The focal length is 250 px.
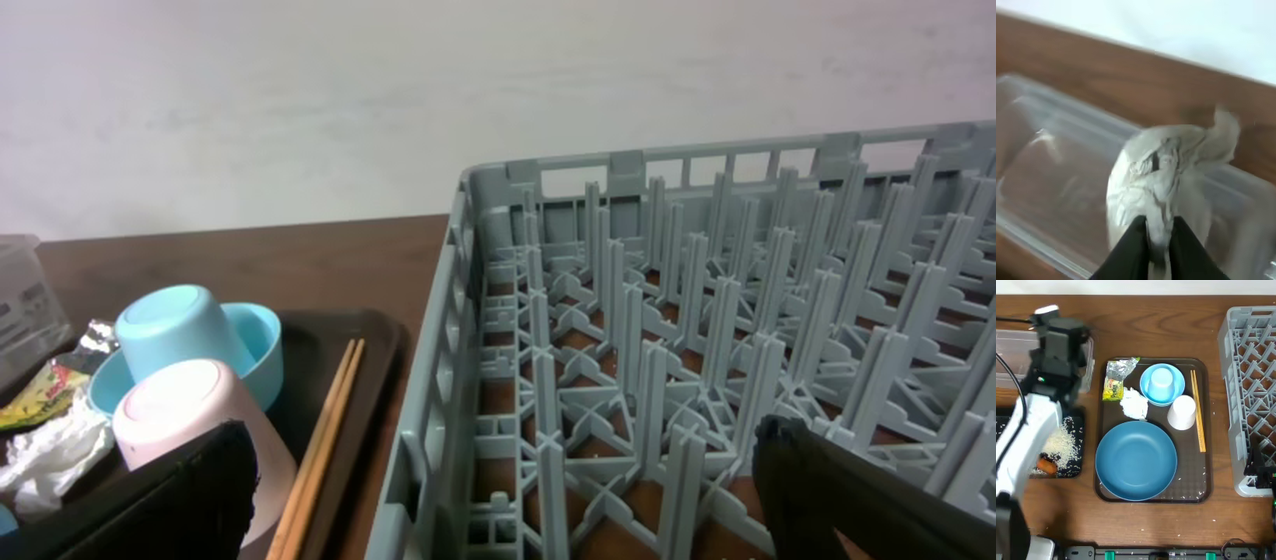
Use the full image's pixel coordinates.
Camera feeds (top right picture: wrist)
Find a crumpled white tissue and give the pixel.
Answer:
(1166,168)

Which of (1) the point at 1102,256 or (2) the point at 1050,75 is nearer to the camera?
(1) the point at 1102,256

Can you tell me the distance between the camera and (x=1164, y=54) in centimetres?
41.9

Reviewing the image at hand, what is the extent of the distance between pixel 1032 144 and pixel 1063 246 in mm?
148

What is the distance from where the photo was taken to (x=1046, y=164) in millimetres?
344

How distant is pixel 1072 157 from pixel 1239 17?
0.927 feet

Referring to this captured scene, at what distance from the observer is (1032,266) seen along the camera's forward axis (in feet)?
0.92

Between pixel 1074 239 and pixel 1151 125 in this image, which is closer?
pixel 1074 239

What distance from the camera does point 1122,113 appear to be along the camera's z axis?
37.9cm

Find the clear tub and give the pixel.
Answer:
[1007, 179]

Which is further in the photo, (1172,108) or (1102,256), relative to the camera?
(1172,108)

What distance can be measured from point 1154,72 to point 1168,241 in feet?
1.21

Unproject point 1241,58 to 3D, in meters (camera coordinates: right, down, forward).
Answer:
(0.154, -0.120, 0.358)

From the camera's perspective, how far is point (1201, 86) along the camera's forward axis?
1.281ft

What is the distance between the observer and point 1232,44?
1.136 feet

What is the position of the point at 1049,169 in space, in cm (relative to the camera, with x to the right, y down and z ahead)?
(-11.3, 3.9, 34.0)

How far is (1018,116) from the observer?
1.073ft

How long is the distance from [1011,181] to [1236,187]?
0.28 metres

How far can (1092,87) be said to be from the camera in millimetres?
410
